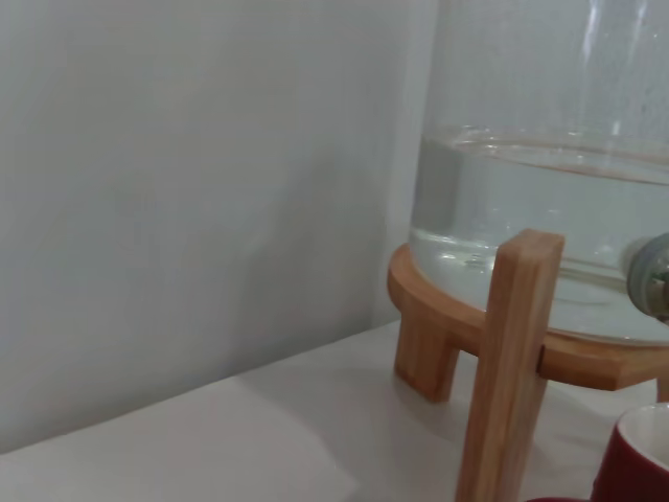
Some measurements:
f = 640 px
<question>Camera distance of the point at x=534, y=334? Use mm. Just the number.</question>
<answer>215</answer>
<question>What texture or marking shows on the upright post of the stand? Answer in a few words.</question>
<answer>Lengthwise wood grain</answer>
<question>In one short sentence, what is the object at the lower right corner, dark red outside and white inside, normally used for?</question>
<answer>It is normally used for drinking.</answer>
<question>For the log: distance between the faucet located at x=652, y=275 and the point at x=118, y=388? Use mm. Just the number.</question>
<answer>262</answer>
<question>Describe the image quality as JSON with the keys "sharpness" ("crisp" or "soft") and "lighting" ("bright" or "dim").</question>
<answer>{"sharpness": "soft", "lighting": "dim"}</answer>
